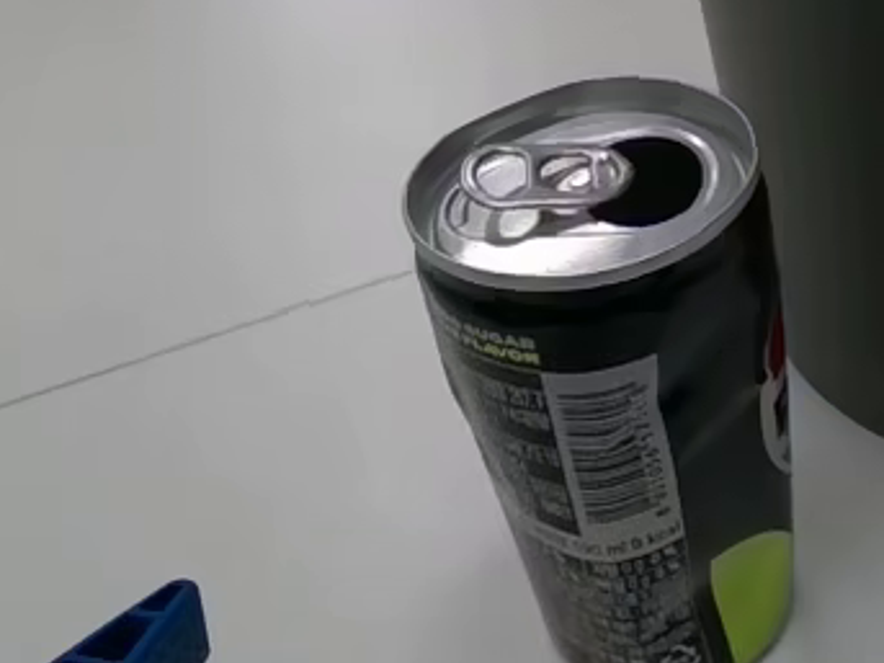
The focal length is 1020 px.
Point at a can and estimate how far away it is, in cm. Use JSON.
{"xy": [609, 316], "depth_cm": 13.1}
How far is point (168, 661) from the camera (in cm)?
13.3
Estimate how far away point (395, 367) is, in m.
0.282
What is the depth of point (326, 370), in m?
0.286
